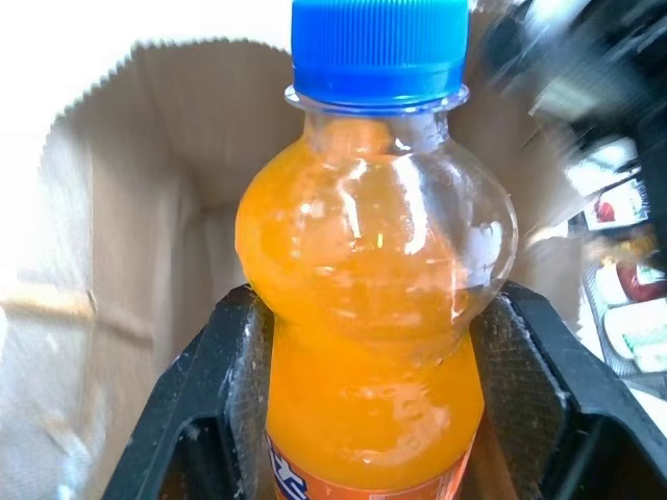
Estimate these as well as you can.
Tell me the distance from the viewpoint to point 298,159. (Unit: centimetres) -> 7.6
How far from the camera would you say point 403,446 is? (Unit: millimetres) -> 90
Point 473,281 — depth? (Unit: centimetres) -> 7.2
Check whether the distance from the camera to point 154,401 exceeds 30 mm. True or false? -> true
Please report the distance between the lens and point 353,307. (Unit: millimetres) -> 70
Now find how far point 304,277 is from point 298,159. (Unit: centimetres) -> 2.2
